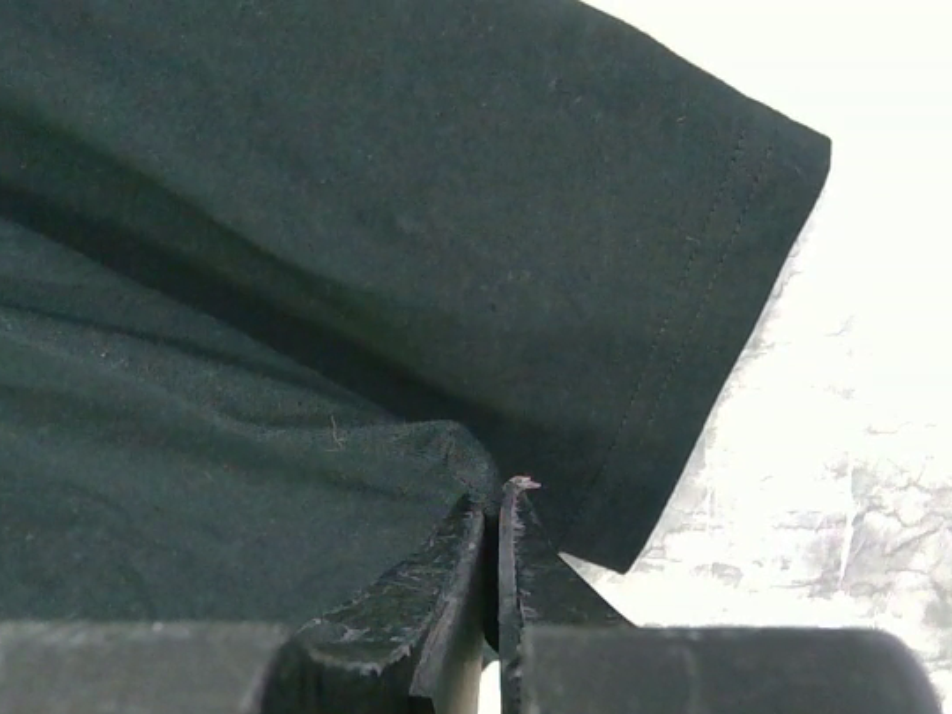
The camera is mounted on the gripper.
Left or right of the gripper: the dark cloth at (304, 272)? Left, I think.
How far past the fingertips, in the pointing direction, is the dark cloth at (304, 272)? 5.9 centimeters in the pointing direction.
